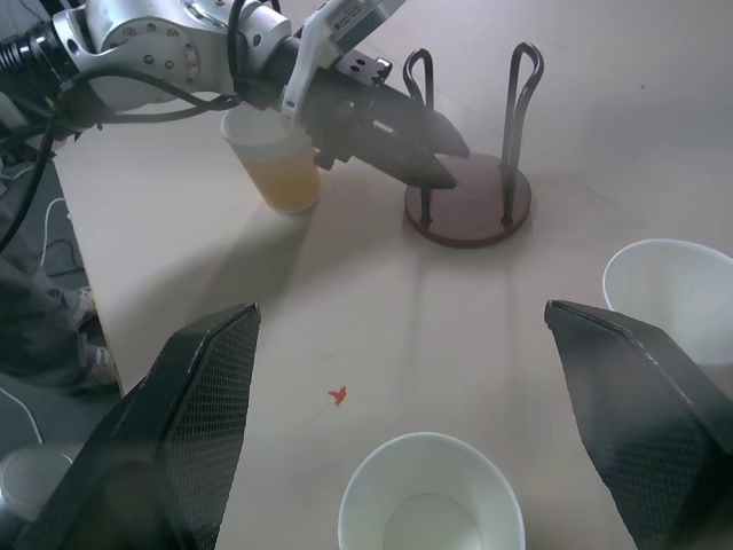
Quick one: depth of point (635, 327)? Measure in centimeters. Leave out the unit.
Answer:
8
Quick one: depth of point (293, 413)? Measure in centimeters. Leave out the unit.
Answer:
30
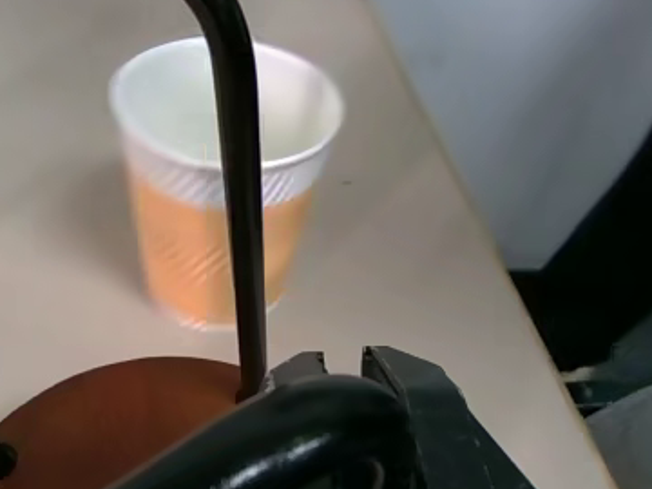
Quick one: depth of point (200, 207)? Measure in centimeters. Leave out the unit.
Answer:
23
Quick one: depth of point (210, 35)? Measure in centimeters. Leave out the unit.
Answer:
9
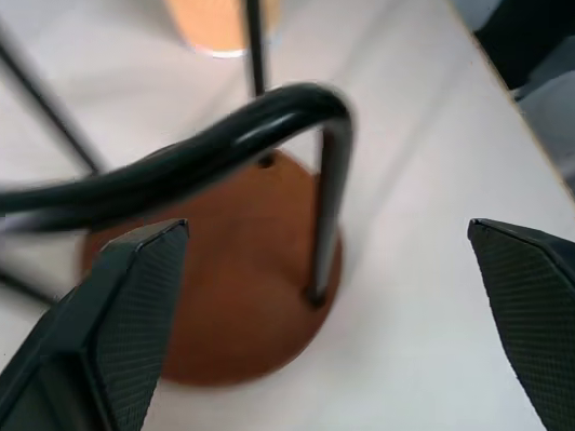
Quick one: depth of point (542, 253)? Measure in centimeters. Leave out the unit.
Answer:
8
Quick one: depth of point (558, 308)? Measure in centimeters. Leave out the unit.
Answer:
7
